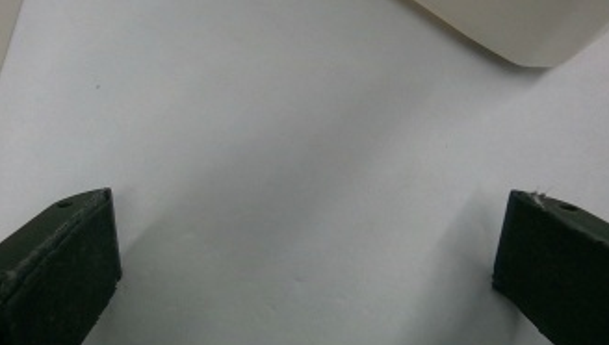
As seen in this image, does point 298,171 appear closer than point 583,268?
No

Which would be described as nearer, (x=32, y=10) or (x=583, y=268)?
(x=583, y=268)

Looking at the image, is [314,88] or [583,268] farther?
[314,88]

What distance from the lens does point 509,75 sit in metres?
0.132

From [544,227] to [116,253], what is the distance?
8.8 cm

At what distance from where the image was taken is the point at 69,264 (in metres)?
0.064

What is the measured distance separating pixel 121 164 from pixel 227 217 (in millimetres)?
34

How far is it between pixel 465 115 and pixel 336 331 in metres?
0.074

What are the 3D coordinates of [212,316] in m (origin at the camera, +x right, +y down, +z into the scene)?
(-0.022, 0.034, 0.093)

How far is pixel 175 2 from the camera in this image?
0.137 metres

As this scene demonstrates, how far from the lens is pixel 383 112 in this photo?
0.123 m

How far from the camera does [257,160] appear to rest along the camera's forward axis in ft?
0.368

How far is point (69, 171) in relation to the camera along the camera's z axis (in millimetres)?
106

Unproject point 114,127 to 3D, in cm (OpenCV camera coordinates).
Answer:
(-5.6, -1.3, 11.3)

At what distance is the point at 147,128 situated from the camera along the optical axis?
0.114 meters

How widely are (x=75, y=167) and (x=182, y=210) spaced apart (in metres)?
0.034

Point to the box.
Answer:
[518,2]

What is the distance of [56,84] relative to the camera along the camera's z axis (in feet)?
0.389
